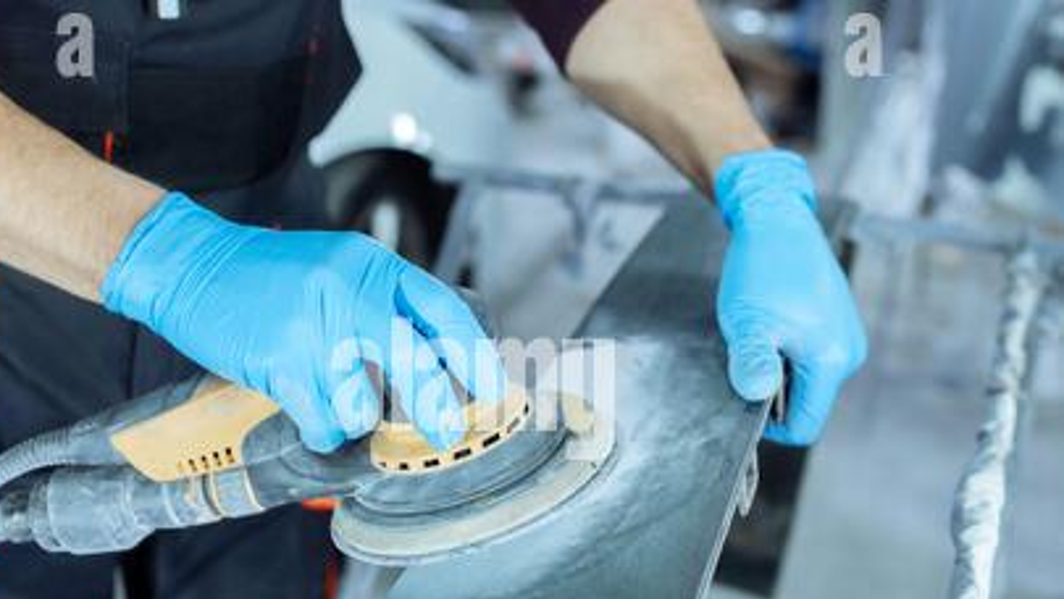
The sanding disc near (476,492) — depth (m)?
Roughly 0.867 m.
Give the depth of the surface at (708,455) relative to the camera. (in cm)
That's 89.6 cm.
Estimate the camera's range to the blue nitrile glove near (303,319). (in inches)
The camera is 34.3 in from the blue nitrile glove near (303,319).
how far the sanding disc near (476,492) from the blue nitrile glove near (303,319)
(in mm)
Around 123 mm.
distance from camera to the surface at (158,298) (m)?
Approximately 0.901 m.
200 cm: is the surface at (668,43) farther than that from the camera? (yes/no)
no
